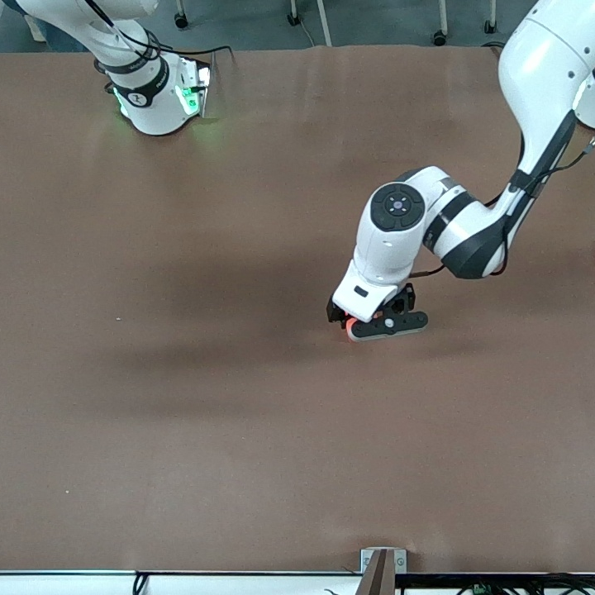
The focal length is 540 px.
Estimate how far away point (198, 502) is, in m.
1.005
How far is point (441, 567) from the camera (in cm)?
95.7
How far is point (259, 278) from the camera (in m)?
1.163
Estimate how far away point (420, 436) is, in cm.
103.5
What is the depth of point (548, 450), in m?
1.023
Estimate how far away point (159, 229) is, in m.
1.209
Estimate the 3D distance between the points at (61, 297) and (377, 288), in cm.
76.4
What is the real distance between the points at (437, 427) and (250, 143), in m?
0.777
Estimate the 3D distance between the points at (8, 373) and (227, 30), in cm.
192.3
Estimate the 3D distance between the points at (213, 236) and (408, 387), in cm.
53.9
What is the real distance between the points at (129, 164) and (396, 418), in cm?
85.0
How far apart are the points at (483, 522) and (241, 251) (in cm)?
73.7
